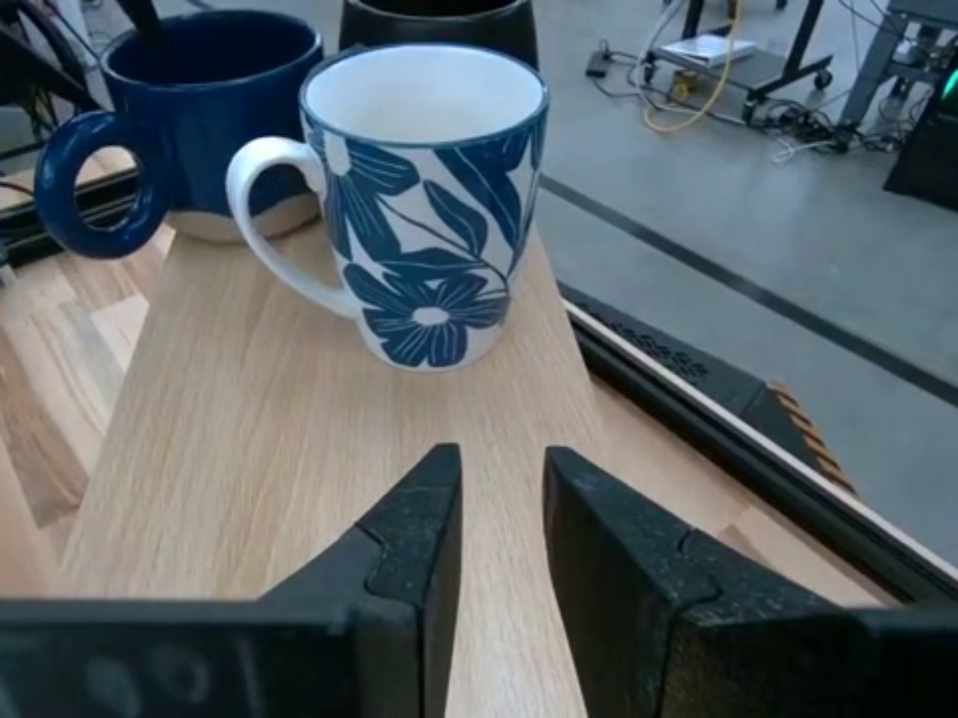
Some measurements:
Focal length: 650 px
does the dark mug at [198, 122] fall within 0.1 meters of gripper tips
no
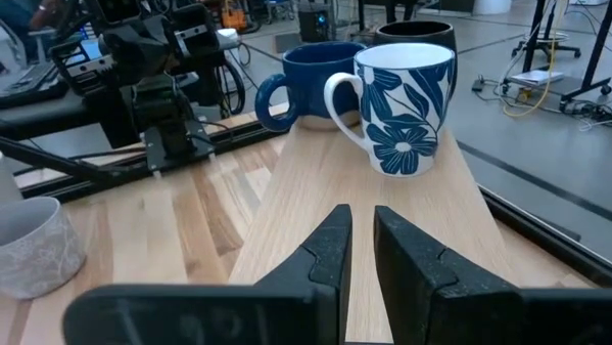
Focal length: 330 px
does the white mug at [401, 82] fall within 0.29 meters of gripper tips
yes
